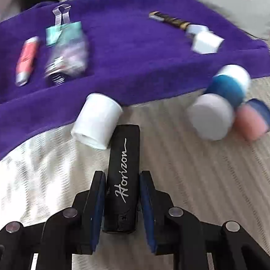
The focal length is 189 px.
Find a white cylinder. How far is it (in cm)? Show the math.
Position in the image: (97, 120)
Edges: (79, 113), (114, 129)
Apparent size = sqrt((114 - 79)^2 + (129 - 113)^2) = 38 px
Physical size ≈ 2.7 cm
Depth = focal length * physical size / apparent size = 189 * 2.7 / 38 = 13.4 cm
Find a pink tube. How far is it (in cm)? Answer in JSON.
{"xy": [27, 60], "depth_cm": 18.8}
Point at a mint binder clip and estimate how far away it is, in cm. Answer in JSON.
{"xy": [61, 31], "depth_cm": 21.2}
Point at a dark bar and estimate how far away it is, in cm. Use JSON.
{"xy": [170, 20], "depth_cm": 24.4}
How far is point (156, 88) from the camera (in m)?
0.156
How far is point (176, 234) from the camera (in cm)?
6.7
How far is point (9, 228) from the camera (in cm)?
6.2
